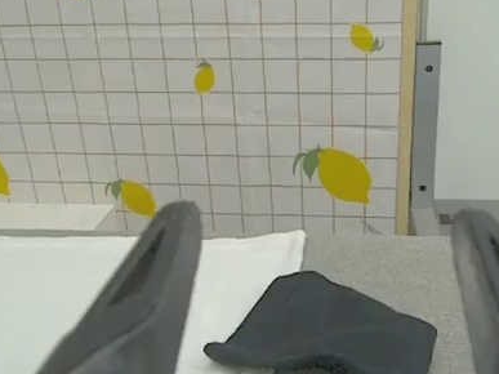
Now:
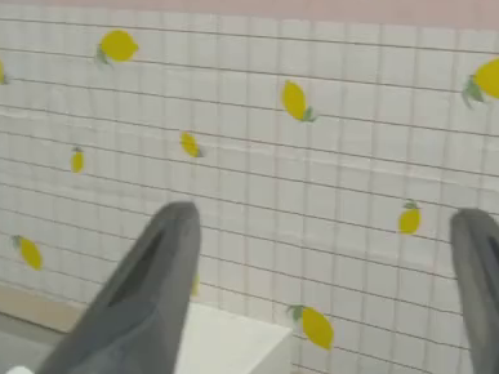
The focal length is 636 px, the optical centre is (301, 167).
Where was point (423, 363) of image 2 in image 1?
[238, 205]
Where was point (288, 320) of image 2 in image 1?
[108, 197]
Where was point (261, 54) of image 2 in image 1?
out of view
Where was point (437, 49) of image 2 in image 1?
out of view
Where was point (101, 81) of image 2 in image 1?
out of view
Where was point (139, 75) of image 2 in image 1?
out of view
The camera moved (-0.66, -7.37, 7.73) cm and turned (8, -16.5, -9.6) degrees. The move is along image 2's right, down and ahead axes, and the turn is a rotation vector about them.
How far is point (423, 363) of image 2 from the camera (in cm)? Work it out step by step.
In image 1: (238, 205)
Lens distortion: small
Without the rotation = (238, 205) rotated by (-8, 16.5, 9.6) degrees = (409, 301)
Disparity in y = 301 - 363 = -62 px
Pixels from centre = 301 - 167 = 134 px
Depth = (focal length * move down - pixels from centre * move ahead) / disparity = (636 * (-7.37) - 134 * 7.73) / (-62) = (-4687.32 - 1035.82) / (-62) = -5723.14 / (-62) = 92.3 cm
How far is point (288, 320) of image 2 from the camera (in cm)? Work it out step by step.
In image 1: (108, 197)
Lens distortion: small
Without the rotation = (108, 197) rotated by (-8, 16.5, 9.6) degrees = (285, 267)
Disparity in y = 267 - 320 = -53 px
Pixels from centre = 267 - 167 = 100 px
Depth = (focal length * move down - pixels from centre * move ahead) / disparity = (636 * (-7.37) - 100 * 7.73) / (-53) = (-4687.32 - 773) / (-53) = -5460.32 / (-53) = 103.0 cm
